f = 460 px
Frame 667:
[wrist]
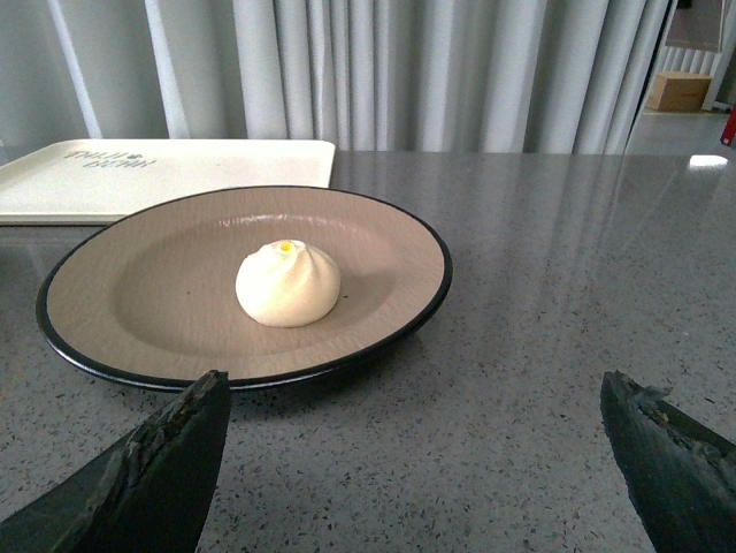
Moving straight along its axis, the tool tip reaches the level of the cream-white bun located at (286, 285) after 12.9 cm.
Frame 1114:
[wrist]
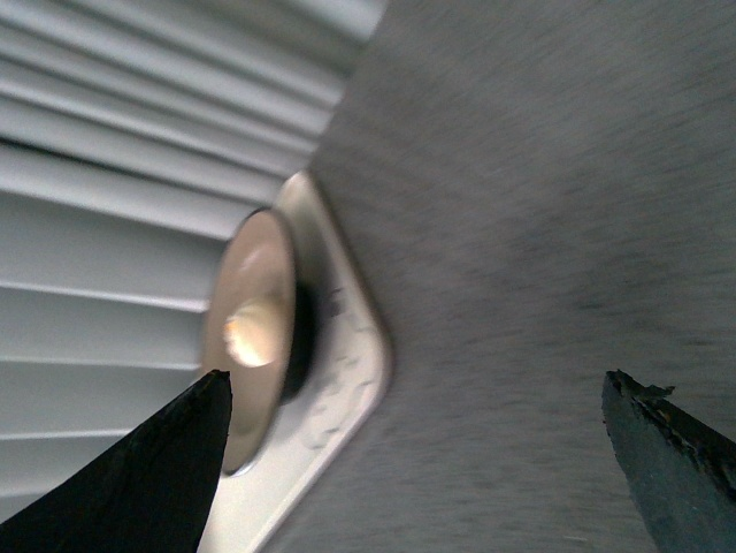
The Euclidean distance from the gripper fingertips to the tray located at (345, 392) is 22.6 cm.
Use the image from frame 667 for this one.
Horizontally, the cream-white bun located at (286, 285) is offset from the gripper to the left.
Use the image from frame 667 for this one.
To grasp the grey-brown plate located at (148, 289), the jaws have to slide left.
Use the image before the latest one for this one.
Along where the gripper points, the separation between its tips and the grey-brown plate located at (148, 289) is 15.6 cm.
